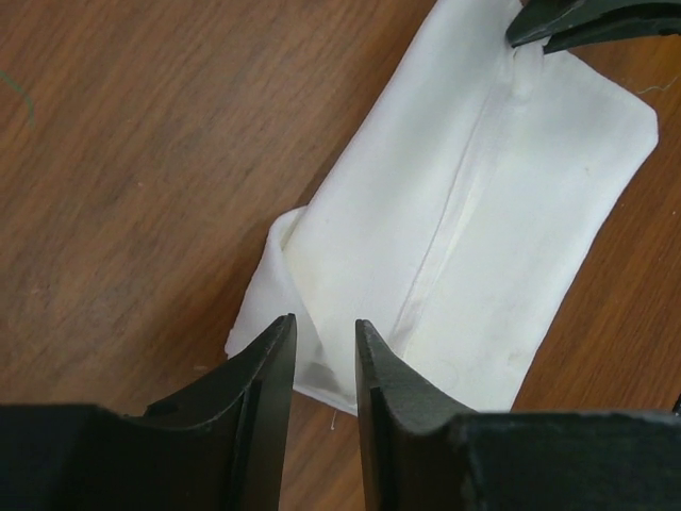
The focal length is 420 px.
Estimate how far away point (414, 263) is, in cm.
22.9
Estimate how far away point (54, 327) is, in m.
0.184
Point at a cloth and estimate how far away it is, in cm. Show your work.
Location: (448, 231)
Opposite edges: (340, 407), (541, 46)
Size in the image = √((541 - 340)² + (407 - 46)²) = 413 px
Real size ≈ 22.8 cm
Depth = focal length · real size / size in the image = 420 · 22.8 / 413 = 23.2 cm
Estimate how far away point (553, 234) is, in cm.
24.8
